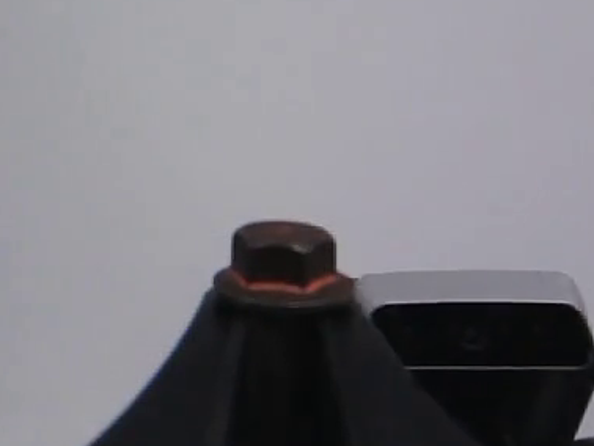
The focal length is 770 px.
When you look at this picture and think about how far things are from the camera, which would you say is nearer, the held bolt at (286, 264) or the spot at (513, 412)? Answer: held bolt at (286, 264)
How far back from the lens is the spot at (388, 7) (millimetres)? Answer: 640
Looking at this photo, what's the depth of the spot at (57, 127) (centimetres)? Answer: 72.5
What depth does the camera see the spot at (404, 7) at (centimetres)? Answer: 63.8
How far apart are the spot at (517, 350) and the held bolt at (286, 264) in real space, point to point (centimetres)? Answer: 15.6
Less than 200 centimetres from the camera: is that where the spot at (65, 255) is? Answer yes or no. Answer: yes
